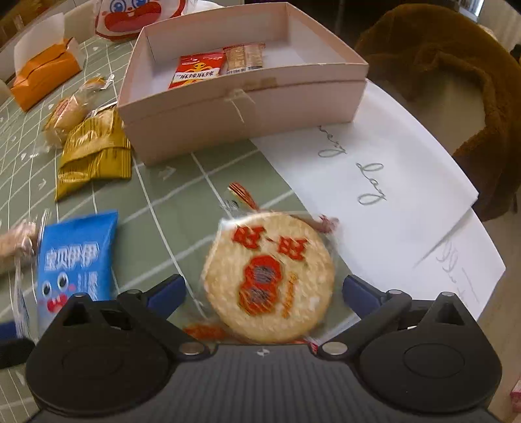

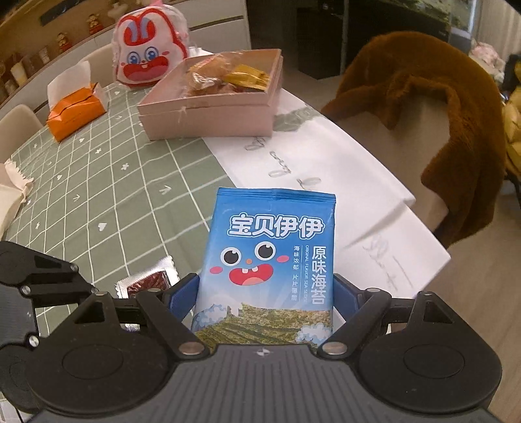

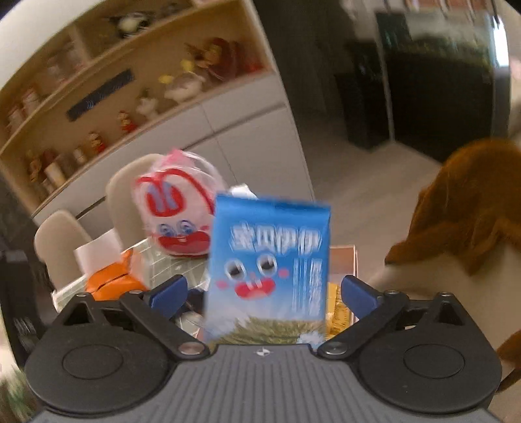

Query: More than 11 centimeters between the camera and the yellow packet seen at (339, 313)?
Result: Yes
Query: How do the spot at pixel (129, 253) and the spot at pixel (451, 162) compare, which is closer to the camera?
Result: The spot at pixel (451, 162)
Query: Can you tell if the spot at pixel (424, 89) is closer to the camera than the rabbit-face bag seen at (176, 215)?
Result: No
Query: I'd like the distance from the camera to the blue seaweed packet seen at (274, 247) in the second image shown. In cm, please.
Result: 13.6 centimeters
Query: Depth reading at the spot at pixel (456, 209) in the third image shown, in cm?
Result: 38.1 centimeters
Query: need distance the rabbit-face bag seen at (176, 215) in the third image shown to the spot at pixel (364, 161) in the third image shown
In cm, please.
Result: 191.8 centimeters
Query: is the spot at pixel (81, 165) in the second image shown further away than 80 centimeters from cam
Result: No
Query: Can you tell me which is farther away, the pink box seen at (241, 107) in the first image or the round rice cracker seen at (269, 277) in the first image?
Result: The pink box
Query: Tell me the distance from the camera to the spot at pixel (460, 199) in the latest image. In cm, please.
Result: 36.8 centimeters
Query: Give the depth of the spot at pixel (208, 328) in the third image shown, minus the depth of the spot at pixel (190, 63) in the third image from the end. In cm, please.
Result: -13.3 centimeters
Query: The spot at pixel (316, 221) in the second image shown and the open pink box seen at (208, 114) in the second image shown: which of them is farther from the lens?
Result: The open pink box seen at (208, 114) in the second image shown
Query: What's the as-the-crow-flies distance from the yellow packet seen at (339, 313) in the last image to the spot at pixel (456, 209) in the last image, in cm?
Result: 35.7 centimeters
